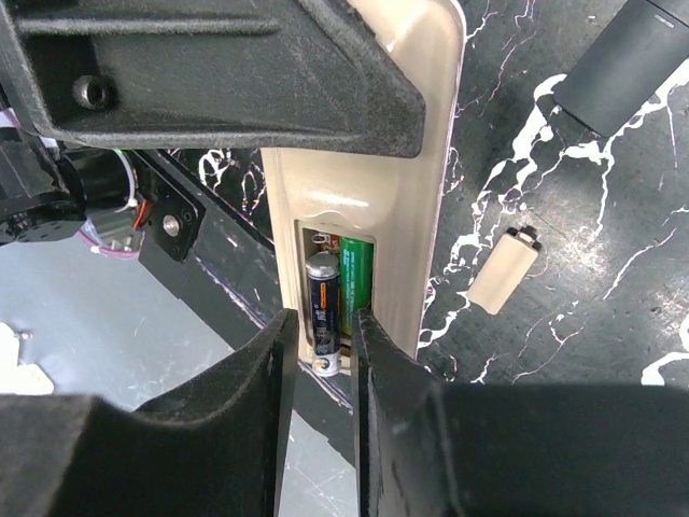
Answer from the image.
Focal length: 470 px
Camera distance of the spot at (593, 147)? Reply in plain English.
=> Roughly 0.252 metres from the viewpoint.
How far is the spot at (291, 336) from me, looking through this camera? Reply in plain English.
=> Maybe 0.133 metres.
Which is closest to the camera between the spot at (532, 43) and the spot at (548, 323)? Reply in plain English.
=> Looks like the spot at (532, 43).
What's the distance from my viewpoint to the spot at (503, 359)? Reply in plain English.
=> 0.316 metres or so.
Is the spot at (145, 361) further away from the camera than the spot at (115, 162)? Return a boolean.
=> true
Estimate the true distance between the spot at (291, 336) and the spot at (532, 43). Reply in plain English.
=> I'd say 0.216 metres.
